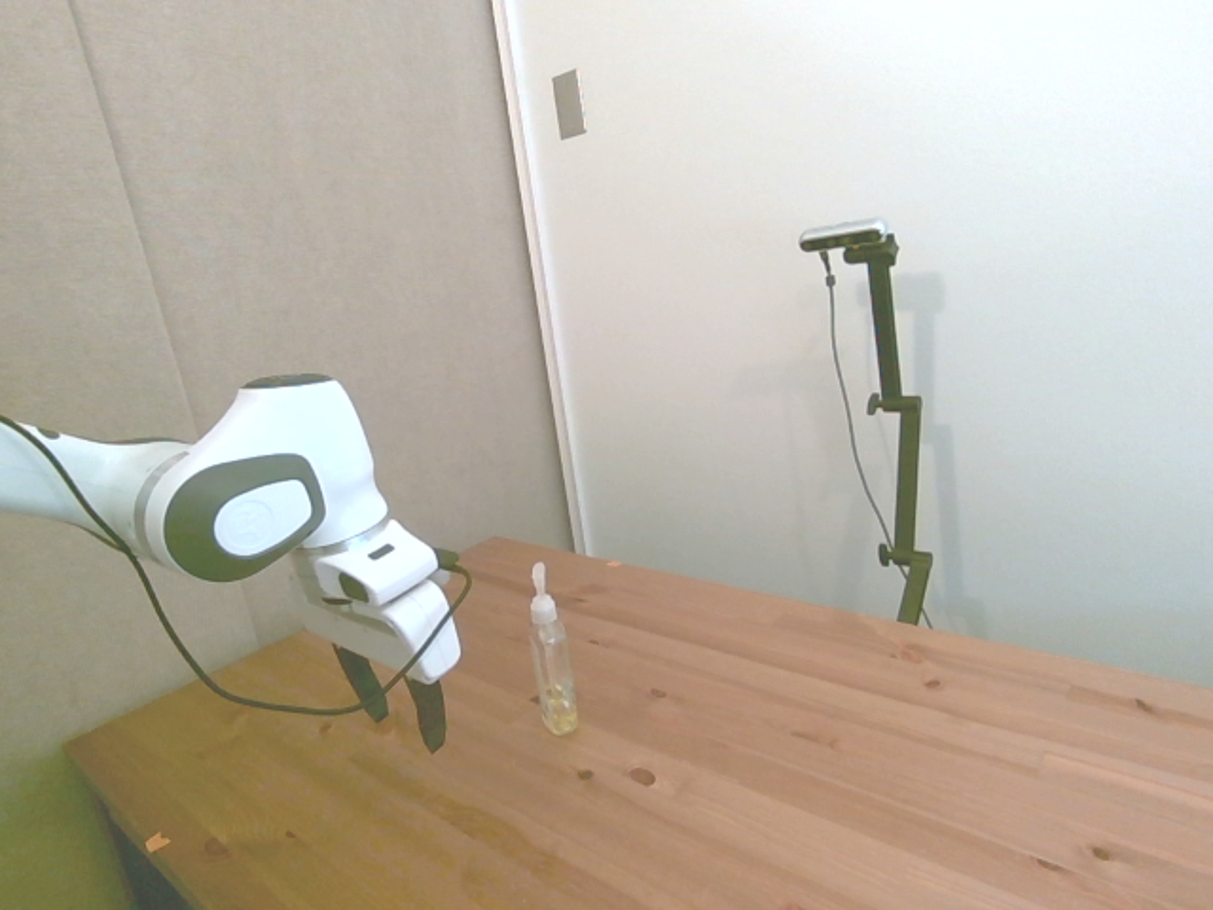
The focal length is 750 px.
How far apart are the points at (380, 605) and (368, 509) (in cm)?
8.0
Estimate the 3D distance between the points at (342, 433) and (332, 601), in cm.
14.9
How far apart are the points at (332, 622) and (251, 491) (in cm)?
20.3
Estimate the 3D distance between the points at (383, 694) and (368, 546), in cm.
20.2
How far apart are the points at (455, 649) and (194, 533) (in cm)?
21.9
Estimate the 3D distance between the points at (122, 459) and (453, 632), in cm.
28.6
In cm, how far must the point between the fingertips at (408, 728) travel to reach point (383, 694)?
4.6
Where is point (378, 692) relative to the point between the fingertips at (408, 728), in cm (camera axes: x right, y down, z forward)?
-3.4, -2.8, 1.9
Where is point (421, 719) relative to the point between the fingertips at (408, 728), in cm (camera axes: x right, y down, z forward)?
2.5, -2.7, -5.2
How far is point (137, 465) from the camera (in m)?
0.565
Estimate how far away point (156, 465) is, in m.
0.549
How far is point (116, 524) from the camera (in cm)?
55.9
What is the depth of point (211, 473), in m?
0.514
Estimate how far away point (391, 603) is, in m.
0.589
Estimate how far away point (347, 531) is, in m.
0.602
